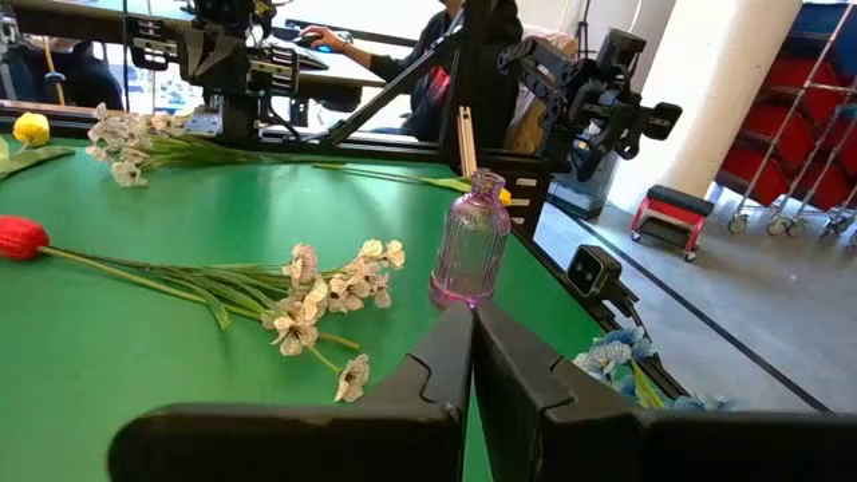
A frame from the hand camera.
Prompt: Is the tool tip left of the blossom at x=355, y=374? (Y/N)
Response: N

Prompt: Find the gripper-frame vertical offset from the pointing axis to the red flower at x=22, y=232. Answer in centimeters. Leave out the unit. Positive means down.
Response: 5.8

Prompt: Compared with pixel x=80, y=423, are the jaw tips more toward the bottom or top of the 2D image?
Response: top

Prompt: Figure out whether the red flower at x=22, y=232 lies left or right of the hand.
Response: left

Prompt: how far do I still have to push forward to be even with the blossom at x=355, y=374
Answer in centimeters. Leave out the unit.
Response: 16.6

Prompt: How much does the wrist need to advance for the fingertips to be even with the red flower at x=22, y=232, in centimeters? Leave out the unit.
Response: 24.7

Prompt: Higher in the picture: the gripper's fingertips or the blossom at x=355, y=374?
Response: the gripper's fingertips

